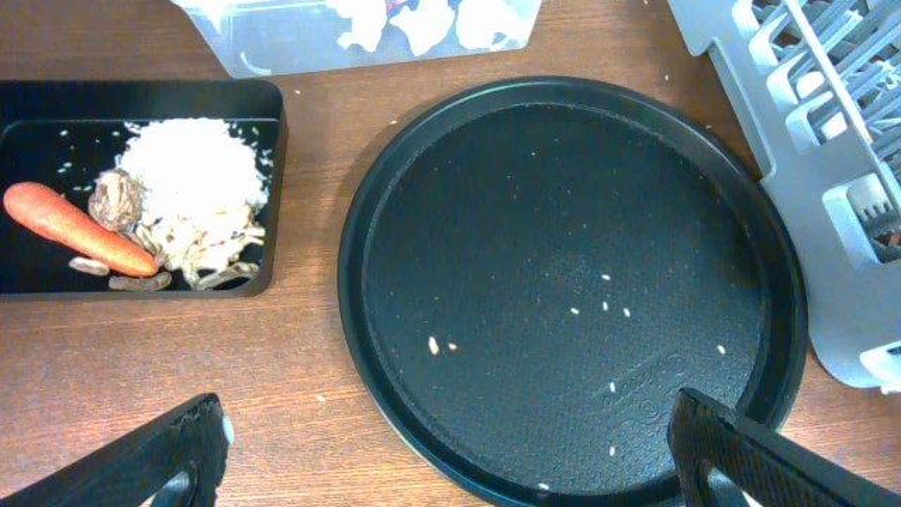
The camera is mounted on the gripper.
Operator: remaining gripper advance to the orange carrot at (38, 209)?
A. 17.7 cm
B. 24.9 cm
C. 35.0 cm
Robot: B
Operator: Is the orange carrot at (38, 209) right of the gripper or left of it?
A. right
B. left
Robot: B
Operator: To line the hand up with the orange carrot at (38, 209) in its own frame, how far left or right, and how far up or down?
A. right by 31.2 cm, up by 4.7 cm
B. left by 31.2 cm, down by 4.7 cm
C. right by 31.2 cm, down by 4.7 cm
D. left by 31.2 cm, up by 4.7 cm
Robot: B
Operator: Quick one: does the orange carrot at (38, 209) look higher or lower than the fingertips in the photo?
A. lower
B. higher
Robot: B
